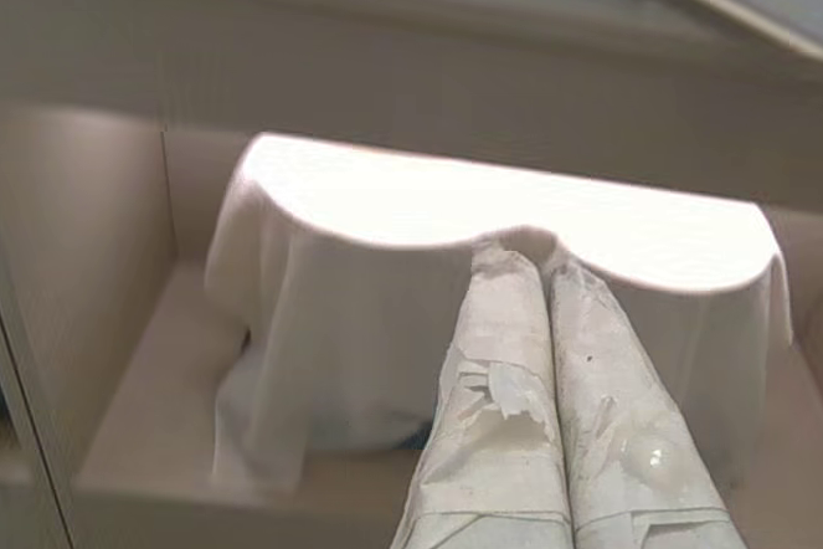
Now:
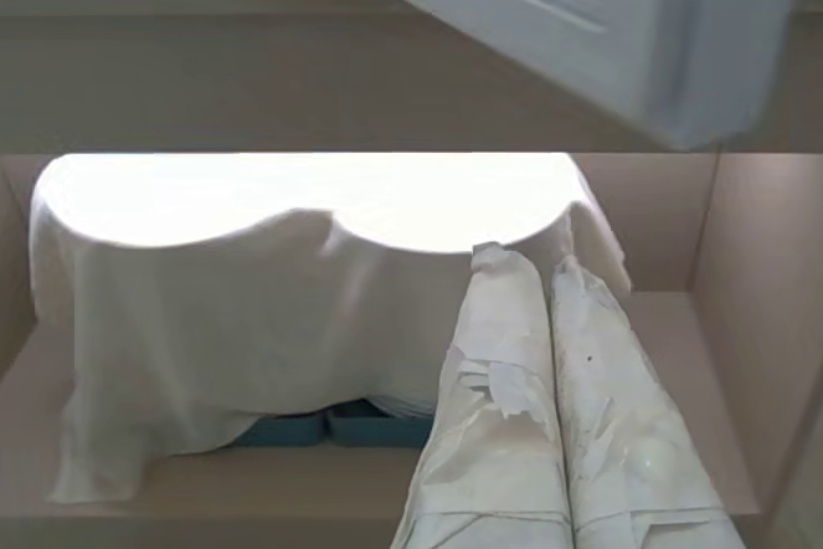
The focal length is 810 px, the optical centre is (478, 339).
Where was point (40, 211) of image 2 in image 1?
[245, 192]
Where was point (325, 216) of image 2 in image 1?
[550, 237]
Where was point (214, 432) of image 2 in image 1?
[379, 433]
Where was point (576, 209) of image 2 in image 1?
[774, 262]
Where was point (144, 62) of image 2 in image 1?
[529, 84]
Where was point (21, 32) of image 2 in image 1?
[422, 37]
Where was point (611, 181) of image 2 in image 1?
hidden
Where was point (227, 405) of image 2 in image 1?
[403, 408]
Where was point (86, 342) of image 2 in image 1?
[281, 329]
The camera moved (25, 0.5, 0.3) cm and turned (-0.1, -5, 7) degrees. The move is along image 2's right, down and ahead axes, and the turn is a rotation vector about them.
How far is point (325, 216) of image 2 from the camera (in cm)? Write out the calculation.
In image 1: (550, 237)
Lens distortion: small
With the camera's turn undone = (550, 237) rotated by (0.1, 5, -7) degrees = (609, 222)
Parallax in x = 609 − 325 = 284 px
Pixels from centre = 609 − 478 = 131 px
Depth = (focal length × move right − pixels from centre × move ahead) ÷ parallax = (810 × 25 − 131 × 0.3) ÷ 284 = (20250 − 39.3) ÷ 284 = 20210.7 ÷ 284 = 71.2 cm
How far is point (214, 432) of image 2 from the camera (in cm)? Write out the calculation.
In image 1: (379, 433)
Lens distortion: small
With the camera's turn undone = (379, 433) rotated by (0.1, 5, -7) degrees = (462, 438)
Parallax in x = 462 − 214 = 248 px
Pixels from centre = 462 − 478 = -16 px
Depth = (focal length × move right − pixels from centre × move ahead) ÷ parallax = (810 × 25 − (-16) × 0.3) ÷ 248 = (20250 − (-4.8)) ÷ 248 = 20254.8 ÷ 248 = 81.7 cm
